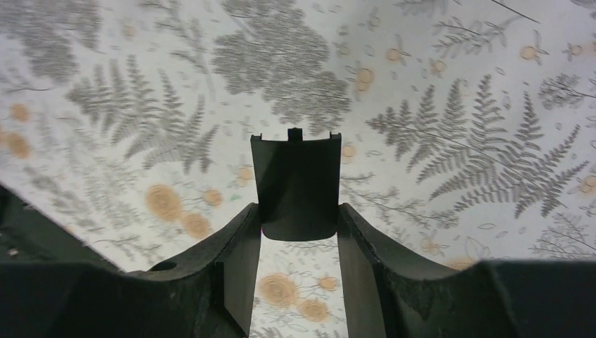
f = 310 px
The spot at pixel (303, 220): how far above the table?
Measured up from the table, the spot at pixel (303, 220) is at 11.8 centimetres.
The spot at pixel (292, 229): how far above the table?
Relative to the table, the height of the spot at pixel (292, 229) is 11.8 centimetres.
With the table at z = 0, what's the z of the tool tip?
The fingertips are 11.3 centimetres off the table.
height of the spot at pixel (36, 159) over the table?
Measured up from the table, the spot at pixel (36, 159) is at 0.0 centimetres.
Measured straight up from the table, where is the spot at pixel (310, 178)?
Relative to the table, the height of the spot at pixel (310, 178) is 12.3 centimetres.
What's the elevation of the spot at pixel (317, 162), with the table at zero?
The spot at pixel (317, 162) is 12.4 centimetres above the table.
